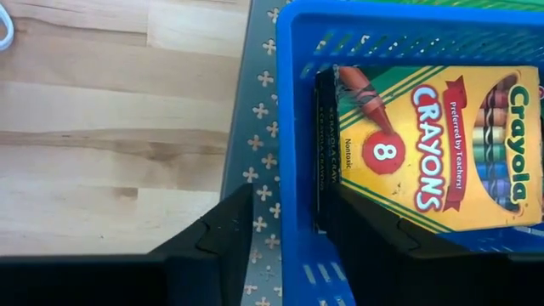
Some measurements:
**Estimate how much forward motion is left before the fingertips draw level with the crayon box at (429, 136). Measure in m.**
0.039 meters

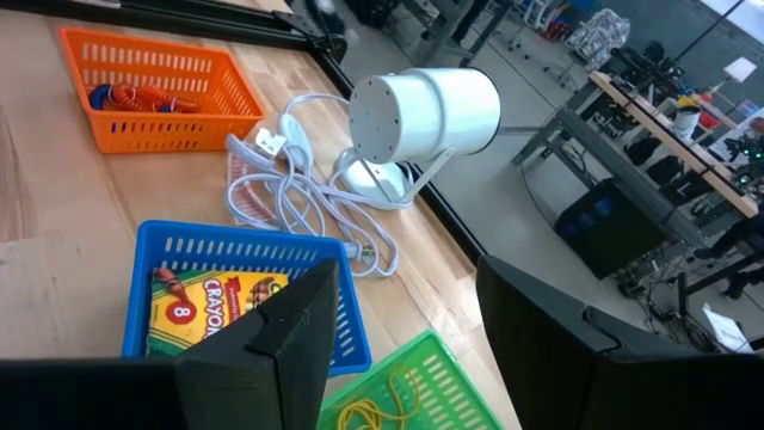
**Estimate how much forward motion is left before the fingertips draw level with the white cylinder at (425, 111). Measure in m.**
0.303 meters

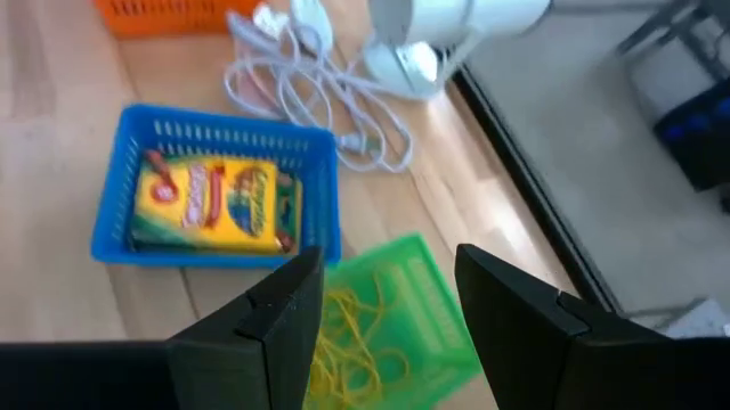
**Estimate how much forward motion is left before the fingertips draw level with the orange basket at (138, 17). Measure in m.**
0.263 meters

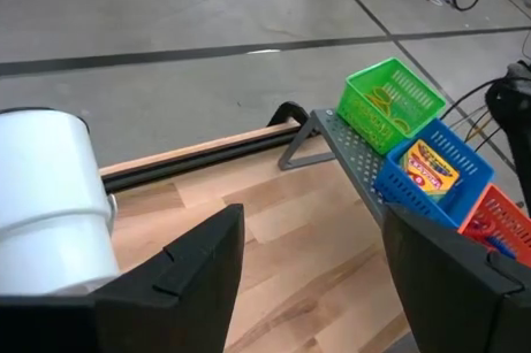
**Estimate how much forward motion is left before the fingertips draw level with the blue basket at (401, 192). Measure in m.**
0.301 meters

